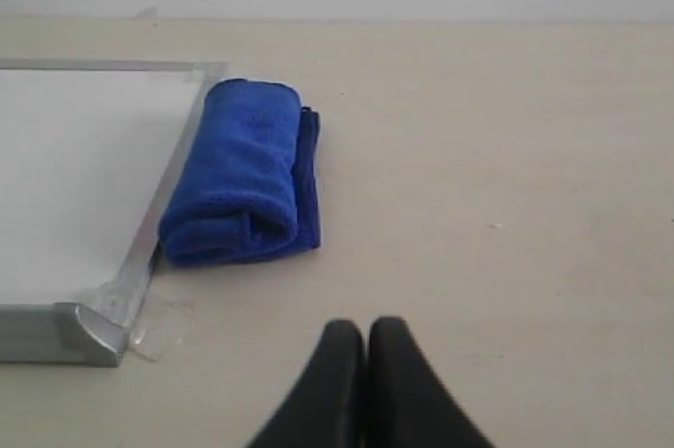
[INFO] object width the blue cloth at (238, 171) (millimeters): 80
